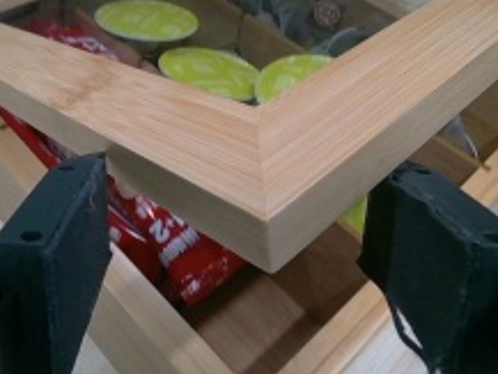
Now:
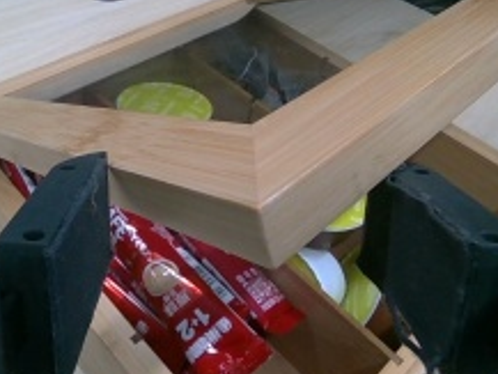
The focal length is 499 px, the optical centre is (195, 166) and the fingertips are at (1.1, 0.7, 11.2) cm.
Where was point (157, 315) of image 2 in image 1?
[129, 220]
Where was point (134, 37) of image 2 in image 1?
out of view
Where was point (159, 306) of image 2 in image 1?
[132, 208]
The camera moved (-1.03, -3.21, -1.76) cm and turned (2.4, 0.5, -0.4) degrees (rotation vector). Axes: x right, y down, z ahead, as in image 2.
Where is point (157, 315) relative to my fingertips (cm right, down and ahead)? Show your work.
Match in image 1: (129, 220)
Lens distortion: small
Without the rotation = (129, 220) rotated by (-2.4, -0.5, 0.4) degrees = (124, 241)
Disparity in y = 241 - 315 = -74 px
Pixels from centre = 241 - 166 = 75 px
Depth = (focal length · move down - pixels from centre · move ahead) / disparity = (499 · (-3.21) - 75 · (-1.76)) / (-74) = (-1601.79 - (-132)) / (-74) = -1469.79 / (-74) = 19.9 cm
Right of the camera = (x - centre x) · depth / focal length = (157 - 195) · 19.9 / 499 = -1.5 cm
Down from the camera = (y - centre y) · depth / focal length = (315 - 166) · 19.9 / 499 = 5.9 cm
From the fingertips = (right, down, depth) - fingertips = (-1.5, 5.9, 19.9) - (1.1, 0.7, 11.2) = (-2.6, 5.2, 8.7) cm
Between the fingers? no
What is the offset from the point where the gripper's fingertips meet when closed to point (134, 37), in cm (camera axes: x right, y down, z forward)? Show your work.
Match in image 1: out of view, so can't triangulate
Estimated depth ≈ 30.4 cm
Right of the camera = (x - centre x) · depth / focal length = (134 - 195) · 30.4 / 499 = -3.7 cm
Down from the camera = (y - centre y) · depth / focal length = (37 - 166) · 30.4 / 499 = -7.9 cm
From the fingertips = (right, down, depth) - fingertips = (-3.7, -7.9, 30.4) - (1.1, 0.7, 11.2) = (-4.8, -8.6, 19.2) cm
Between the fingers? no
